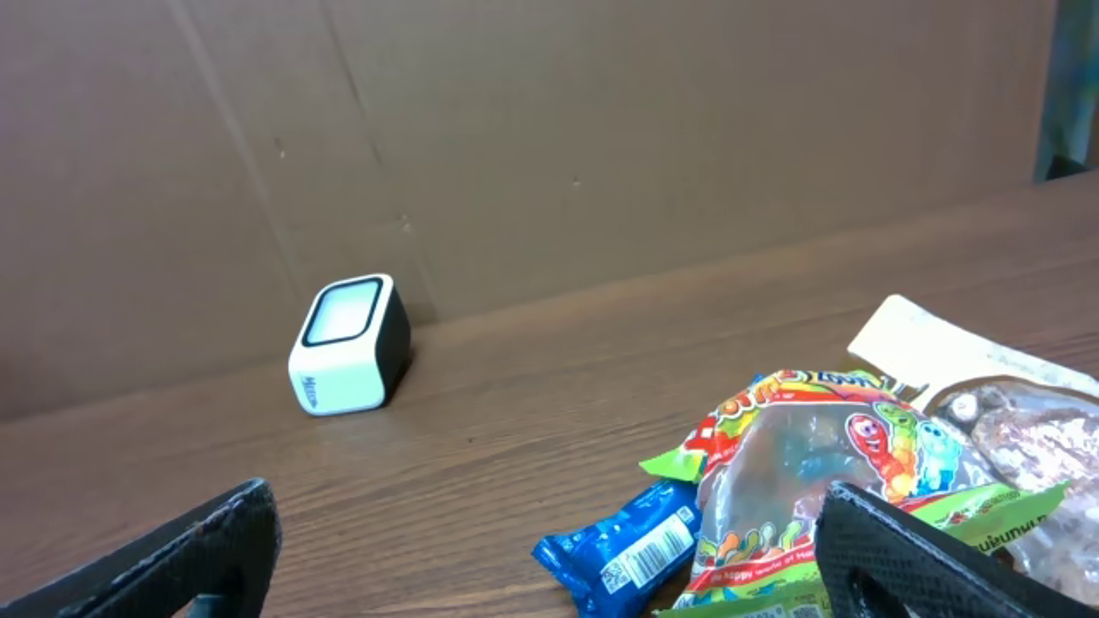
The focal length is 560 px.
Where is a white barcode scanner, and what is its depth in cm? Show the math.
Pixel: (352, 345)
Opposite edges: (291, 353), (409, 337)
Size in the image = √((409 − 291)² + (353 − 337)²) = 119 px
Actual size ≈ 10.9 cm
Distance from the camera = focal length × actual size ÷ size in the image = 560 × 10.9 ÷ 119 = 51.3 cm
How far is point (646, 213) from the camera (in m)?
0.61
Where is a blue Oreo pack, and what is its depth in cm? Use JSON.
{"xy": [612, 560], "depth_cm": 25.9}
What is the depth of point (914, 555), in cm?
7.0
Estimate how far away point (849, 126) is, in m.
0.57
